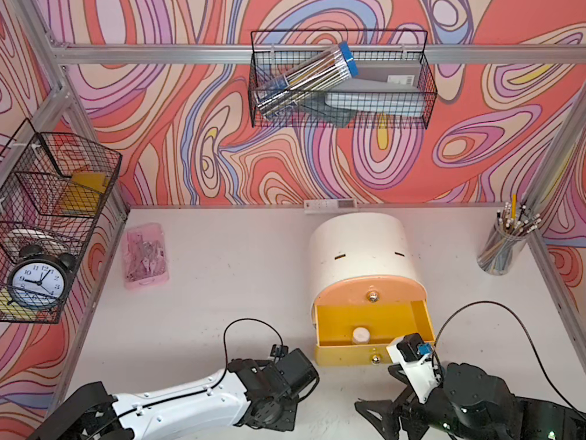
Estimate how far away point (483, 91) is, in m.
1.010
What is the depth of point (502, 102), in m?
1.032
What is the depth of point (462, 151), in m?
1.135
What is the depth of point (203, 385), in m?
0.550
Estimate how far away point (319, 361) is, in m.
0.810
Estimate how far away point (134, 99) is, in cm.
100.7
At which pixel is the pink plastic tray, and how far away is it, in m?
(146, 266), 1.073 m
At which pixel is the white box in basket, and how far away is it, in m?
(376, 88), 0.901 m
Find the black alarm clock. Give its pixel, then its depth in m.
(38, 281), 0.691 m
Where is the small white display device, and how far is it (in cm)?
(309, 207), 121.4 cm
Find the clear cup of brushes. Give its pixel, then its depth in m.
(504, 245), 1.004 m
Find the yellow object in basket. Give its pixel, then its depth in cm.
(82, 194), 79.6 cm
